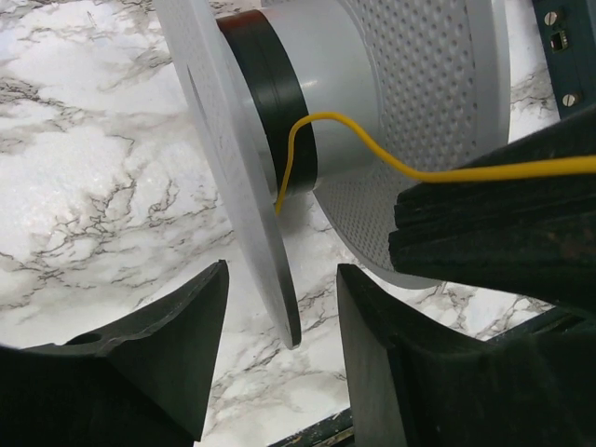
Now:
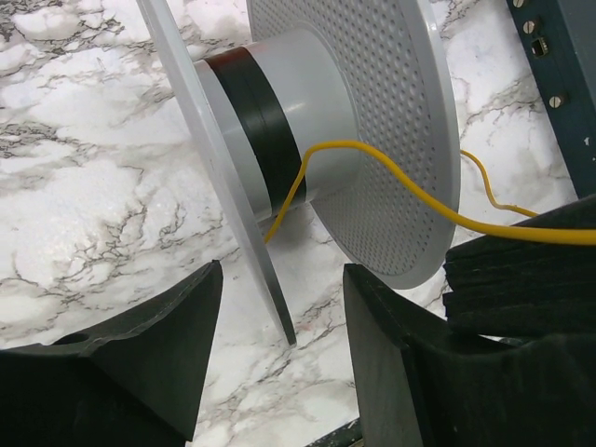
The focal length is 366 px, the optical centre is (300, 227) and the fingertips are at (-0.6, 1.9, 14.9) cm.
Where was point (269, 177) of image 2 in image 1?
[278, 157]
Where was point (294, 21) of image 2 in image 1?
out of view
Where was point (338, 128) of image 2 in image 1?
[358, 109]
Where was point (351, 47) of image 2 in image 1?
[384, 20]
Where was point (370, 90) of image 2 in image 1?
[401, 71]
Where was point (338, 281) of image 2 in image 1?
[333, 272]
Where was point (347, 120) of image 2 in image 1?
[369, 102]
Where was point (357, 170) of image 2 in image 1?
[370, 160]
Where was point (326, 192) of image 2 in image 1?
[332, 180]
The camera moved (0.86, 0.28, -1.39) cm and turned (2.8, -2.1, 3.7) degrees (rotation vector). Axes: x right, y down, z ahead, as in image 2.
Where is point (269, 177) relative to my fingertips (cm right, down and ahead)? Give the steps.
Match in image 1: (278, 157)
Lens distortion: small
With the camera's turn undone = (278, 157) rotated by (-2.8, 2.1, -3.7) degrees = (288, 177)
Parallax in x = 288 − 269 = 19 px
Pixels from centre = 288 − 300 = -12 px
Depth = (focal length × move right − pixels from centre × move ahead) / parallax = (366 × 0.86 − (-12) × (-1.39)) / 19 = (314.76 − 16.68) / 19 = 298.08 / 19 = 15.7 cm
Right of the camera = (x − centre x) × depth / focal length = (269 − 300) × 15.7 / 366 = -1.3 cm
Down from the camera = (y − centre y) × depth / focal length = (177 − 227) × 15.7 / 366 = -2.1 cm
Offset = (right, down, depth) − fingertips = (-1.3, -2.1, 15.7) − (-0.6, 1.9, 14.9) = (-0.7, -4.0, 0.8) cm
Between the fingers? no
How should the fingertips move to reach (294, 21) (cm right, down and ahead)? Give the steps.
Match in image 1: out of view, so can't triangulate
Depth by eye ≈ 17.1 cm
Right of the camera = (x − centre x) × depth / focal length = (294 − 300) × 17.1 / 366 = -0.3 cm
Down from the camera = (y − centre y) × depth / focal length = (21 − 227) × 17.1 / 366 = -9.6 cm
Offset = (right, down, depth) − fingertips = (-0.3, -9.6, 17.1) − (-0.6, 1.9, 14.9) = (0.3, -11.5, 2.2) cm
Between the fingers? no
